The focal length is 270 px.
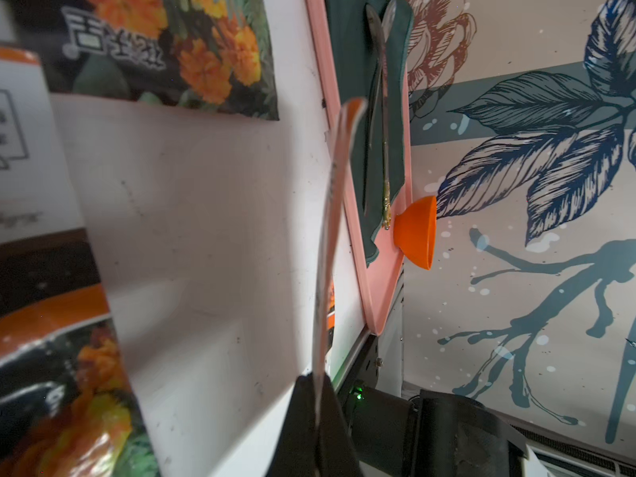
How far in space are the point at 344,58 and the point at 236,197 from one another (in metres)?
0.16

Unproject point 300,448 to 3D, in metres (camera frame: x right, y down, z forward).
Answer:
(-0.004, 0.047, 0.065)

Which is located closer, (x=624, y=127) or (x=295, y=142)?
(x=295, y=142)

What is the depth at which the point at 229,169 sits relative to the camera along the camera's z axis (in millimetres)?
129

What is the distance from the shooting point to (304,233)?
19.7cm

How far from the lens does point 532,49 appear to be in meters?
0.39

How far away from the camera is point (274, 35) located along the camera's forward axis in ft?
0.49

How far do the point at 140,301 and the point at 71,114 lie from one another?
2.36 inches

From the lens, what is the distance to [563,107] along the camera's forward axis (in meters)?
0.39

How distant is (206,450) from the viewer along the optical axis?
13.1 cm

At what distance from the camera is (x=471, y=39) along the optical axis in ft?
1.36

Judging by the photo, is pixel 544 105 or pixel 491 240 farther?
pixel 491 240

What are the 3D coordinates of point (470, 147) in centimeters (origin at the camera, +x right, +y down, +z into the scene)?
(25.6, -14.4, 45.4)

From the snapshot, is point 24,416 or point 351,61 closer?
point 24,416

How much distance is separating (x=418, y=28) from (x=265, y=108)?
17.45 inches

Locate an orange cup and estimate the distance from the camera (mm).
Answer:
[418,231], 405 mm

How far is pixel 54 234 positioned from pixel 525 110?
544mm

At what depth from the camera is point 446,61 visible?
0.44 metres
